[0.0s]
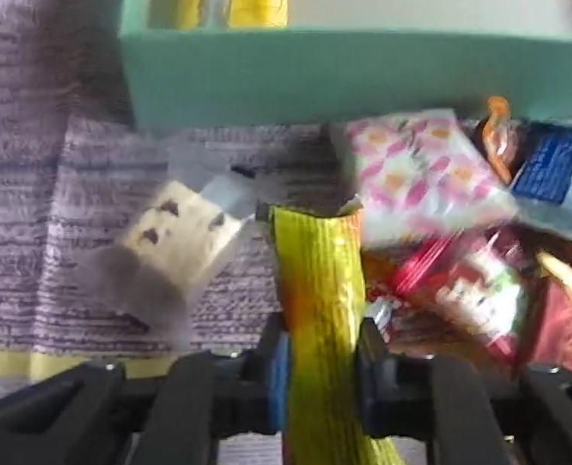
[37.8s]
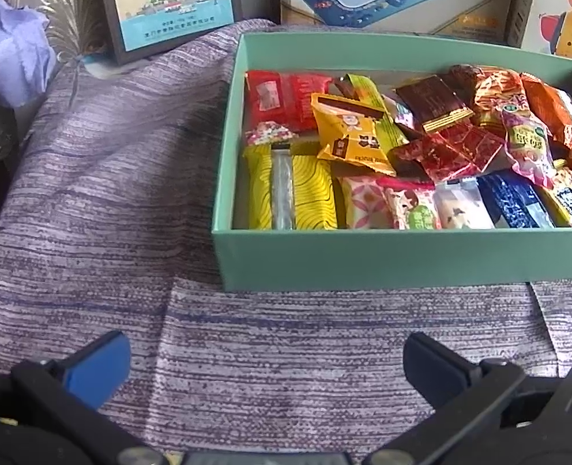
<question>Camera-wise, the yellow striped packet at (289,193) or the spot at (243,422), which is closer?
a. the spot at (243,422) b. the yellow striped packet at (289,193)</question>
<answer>a</answer>
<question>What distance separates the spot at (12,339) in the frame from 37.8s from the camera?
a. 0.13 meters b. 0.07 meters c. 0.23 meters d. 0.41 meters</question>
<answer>c</answer>
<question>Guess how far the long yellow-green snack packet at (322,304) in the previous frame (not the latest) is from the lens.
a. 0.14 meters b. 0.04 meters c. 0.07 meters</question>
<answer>a</answer>
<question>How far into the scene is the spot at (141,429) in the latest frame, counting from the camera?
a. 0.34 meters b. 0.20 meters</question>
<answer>b</answer>
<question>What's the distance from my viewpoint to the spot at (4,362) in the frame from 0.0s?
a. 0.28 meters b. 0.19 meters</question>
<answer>b</answer>
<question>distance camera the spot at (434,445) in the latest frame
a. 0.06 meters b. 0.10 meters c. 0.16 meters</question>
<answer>a</answer>
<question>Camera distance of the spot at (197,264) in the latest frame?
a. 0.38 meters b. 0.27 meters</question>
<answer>b</answer>
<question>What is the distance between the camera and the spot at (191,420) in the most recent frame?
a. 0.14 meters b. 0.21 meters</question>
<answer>b</answer>
